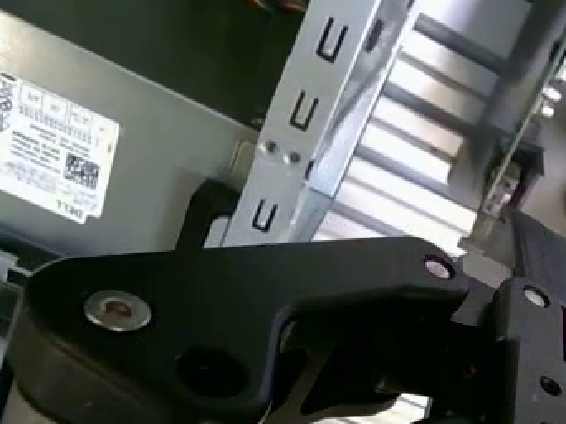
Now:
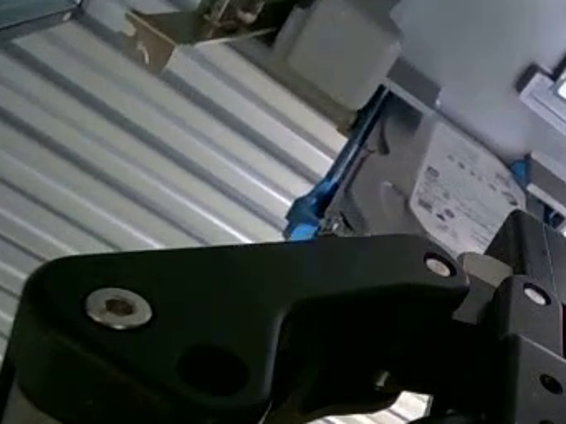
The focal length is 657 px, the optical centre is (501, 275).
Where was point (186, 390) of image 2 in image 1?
on the gripper
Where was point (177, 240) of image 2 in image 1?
hidden
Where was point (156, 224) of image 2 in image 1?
hidden
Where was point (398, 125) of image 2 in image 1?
out of view
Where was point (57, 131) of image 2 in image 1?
hidden
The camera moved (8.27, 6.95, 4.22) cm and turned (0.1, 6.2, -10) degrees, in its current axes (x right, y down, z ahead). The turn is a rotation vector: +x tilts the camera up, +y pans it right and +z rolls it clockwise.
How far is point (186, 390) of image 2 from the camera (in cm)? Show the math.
Same point in image 1: it moves with the camera, so can't triangulate
Depth by eye ≈ 6.6 cm
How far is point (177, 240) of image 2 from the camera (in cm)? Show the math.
Same point in image 1: hidden, so can't triangulate
Depth by eye ≈ 40.1 cm
